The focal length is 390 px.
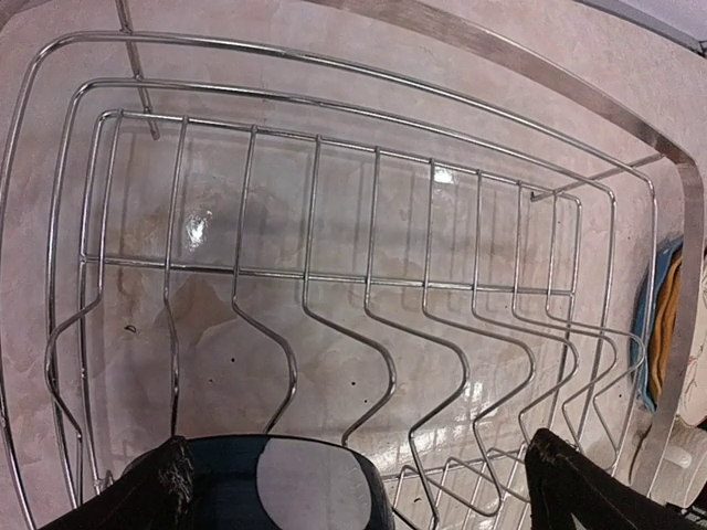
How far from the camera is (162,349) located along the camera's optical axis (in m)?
0.175

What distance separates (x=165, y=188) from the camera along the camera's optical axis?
171mm

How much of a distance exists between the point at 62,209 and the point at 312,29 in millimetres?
162

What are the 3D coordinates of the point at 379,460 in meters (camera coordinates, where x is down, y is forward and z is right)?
(0.120, 0.220, 0.015)

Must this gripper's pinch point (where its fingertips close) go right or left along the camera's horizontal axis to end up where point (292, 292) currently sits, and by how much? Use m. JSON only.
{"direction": "left", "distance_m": 0.033}

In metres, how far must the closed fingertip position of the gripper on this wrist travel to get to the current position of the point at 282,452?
0.026

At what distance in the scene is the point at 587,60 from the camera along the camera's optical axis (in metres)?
0.266

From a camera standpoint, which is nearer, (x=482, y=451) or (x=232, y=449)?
(x=232, y=449)

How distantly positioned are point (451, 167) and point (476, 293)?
0.257 feet

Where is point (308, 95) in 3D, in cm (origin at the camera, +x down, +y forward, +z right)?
(-9.0, 19.2, -2.4)

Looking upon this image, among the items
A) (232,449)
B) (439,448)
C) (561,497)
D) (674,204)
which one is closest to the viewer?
(561,497)

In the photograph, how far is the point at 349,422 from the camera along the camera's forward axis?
21.1cm

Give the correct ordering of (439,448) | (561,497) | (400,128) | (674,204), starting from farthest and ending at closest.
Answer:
(674,204) → (439,448) → (400,128) → (561,497)

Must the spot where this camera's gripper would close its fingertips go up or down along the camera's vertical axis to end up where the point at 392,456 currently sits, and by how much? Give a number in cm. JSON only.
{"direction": "down", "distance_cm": 6.8}

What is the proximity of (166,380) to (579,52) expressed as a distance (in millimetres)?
386

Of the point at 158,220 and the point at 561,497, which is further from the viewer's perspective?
the point at 158,220

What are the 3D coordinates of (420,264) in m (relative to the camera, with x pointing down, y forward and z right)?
(-0.001, 0.219, 0.037)

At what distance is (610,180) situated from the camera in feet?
0.912

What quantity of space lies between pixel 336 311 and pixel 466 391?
105 mm

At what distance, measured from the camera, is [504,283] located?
241mm

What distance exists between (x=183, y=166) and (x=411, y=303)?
142mm

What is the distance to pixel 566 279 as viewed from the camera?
263 mm

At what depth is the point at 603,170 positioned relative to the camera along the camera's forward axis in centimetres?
27.5

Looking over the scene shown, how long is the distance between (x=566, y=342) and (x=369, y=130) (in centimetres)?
21.4

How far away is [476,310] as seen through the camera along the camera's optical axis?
235mm

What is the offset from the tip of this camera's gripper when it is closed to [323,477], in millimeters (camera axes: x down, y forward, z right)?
(12, 10, -11)
